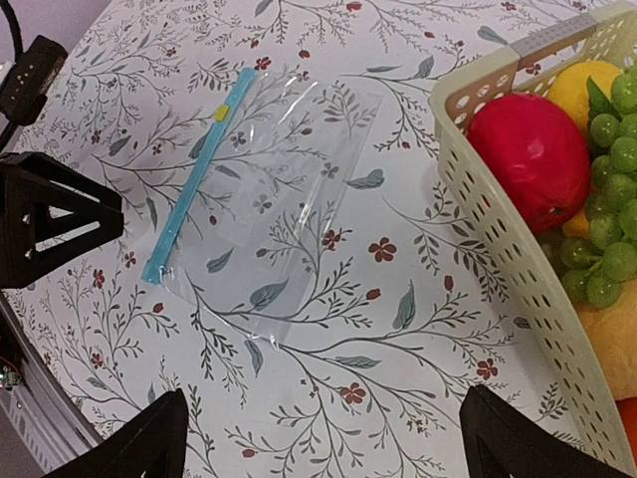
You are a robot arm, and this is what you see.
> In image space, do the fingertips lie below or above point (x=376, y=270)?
below
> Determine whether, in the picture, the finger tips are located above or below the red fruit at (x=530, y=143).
below
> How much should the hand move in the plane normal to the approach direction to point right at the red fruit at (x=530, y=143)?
10.0 centimeters right / 6.9 centimeters up
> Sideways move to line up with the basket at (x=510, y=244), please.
9.4 centimeters right
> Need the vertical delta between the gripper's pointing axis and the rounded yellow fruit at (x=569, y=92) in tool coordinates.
10.1 centimeters up
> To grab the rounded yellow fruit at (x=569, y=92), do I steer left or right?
right
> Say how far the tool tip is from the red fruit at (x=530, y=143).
14.6 centimeters
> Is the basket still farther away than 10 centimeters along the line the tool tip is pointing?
no
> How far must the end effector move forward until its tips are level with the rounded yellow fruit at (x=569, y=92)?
11.4 centimeters
